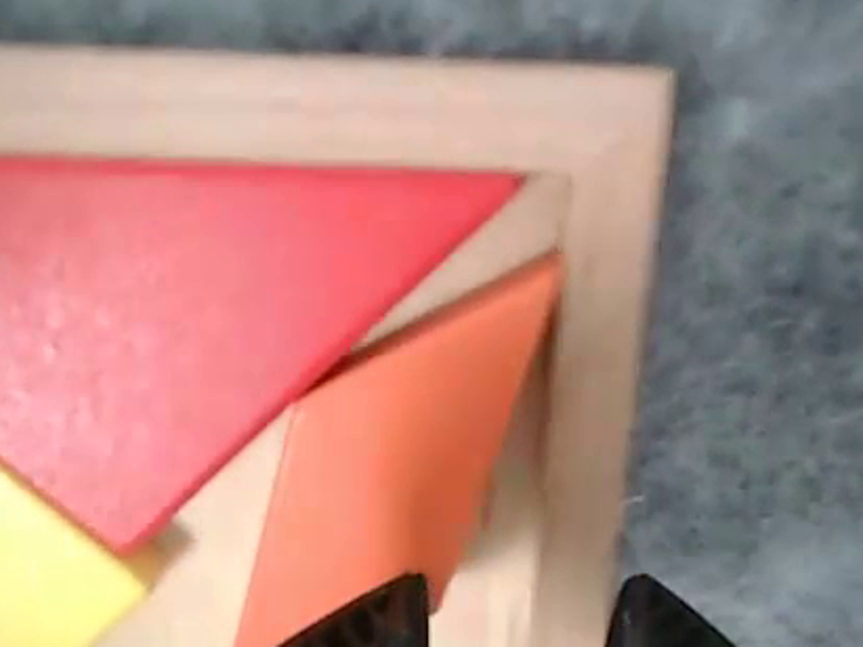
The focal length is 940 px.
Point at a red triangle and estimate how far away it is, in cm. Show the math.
Position in the image: (106, 318)
Endpoints: (143, 539), (157, 161)
Size in pixels = √((157 − 143)² + (539 − 161)²) = 378 px
True size ≈ 4.9 cm
Depth = focal length × true size / size in pixels = 940 × 4.9 / 378 = 12.2 cm
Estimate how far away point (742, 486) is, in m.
0.129
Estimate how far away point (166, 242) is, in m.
0.110
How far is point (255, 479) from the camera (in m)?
0.128
